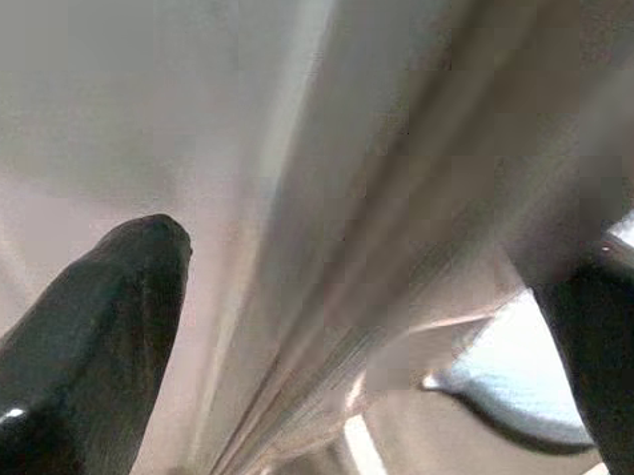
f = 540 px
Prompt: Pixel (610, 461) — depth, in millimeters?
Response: 83 mm

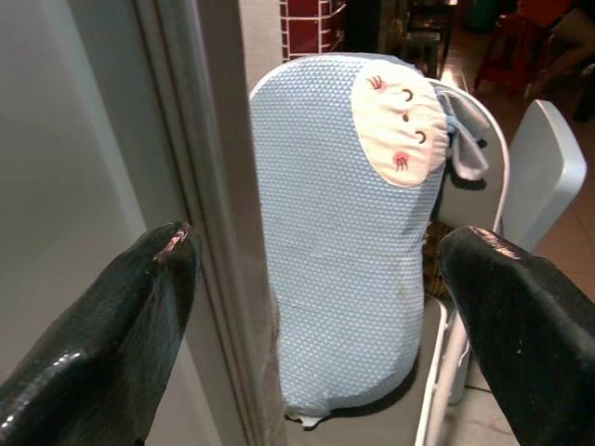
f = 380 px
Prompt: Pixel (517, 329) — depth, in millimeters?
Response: 71 mm

